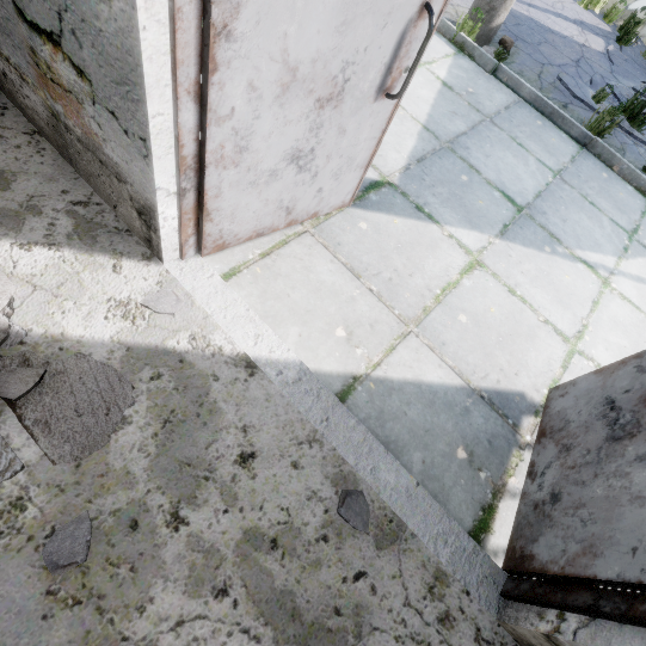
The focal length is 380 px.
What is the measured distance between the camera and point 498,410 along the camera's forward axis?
2.44m

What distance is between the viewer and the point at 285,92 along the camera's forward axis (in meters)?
1.59

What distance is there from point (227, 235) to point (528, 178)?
131 inches

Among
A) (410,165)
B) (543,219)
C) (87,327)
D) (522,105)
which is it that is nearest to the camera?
(87,327)

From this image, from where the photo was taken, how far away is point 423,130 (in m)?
3.74

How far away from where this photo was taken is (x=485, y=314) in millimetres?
2802

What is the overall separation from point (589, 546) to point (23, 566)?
2160 mm

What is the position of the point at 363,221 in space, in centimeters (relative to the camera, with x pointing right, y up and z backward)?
(31, 77, -289)

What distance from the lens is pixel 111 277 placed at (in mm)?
2006

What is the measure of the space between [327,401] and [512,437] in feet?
4.09

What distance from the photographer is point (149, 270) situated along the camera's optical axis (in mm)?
2085

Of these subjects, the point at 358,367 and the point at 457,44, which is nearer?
the point at 358,367

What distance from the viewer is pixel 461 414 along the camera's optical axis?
2343 millimetres

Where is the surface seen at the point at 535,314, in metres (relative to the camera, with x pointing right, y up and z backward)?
(1.67, 0.07, -2.96)

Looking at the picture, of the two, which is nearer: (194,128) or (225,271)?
(194,128)

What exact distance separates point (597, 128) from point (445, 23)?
238 cm

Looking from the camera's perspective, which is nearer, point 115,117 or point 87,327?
point 115,117

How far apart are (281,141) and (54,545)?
1895mm

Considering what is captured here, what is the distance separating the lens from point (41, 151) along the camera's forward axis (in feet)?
7.35

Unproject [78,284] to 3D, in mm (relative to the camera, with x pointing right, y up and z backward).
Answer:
(-1226, 193, -1938)

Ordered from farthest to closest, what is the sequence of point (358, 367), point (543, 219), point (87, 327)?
point (543, 219)
point (358, 367)
point (87, 327)

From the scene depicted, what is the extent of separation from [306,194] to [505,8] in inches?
189

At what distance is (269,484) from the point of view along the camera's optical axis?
176 cm
